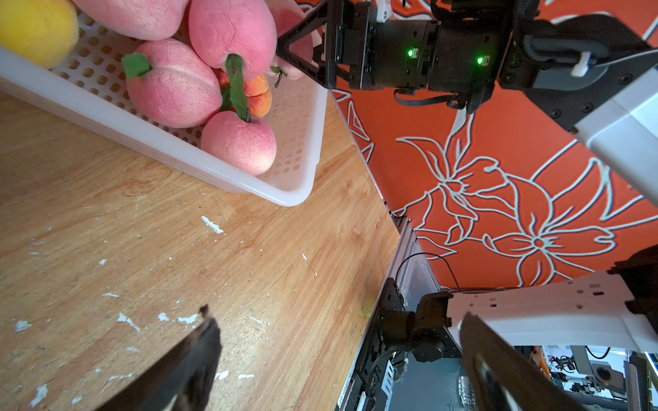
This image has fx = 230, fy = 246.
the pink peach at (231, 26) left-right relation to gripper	left
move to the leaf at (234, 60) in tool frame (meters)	left: 0.09, up: 0.10 and forward: 0.18
